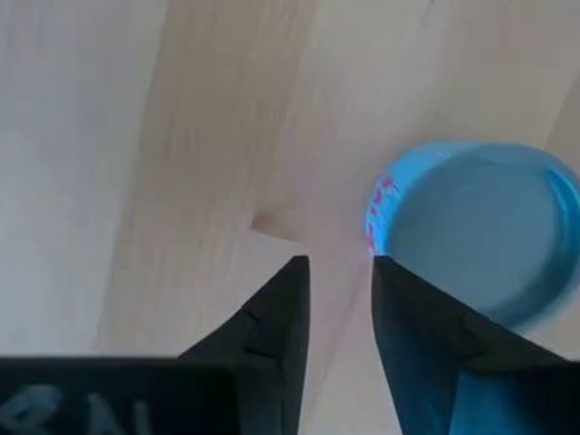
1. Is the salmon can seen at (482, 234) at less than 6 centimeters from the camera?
No.
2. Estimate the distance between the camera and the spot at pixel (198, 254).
15.7 centimeters.
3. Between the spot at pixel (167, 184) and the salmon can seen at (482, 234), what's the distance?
11.4 centimeters.
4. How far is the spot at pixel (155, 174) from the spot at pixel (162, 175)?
0.3 centimeters.
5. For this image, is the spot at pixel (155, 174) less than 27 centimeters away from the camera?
Yes.
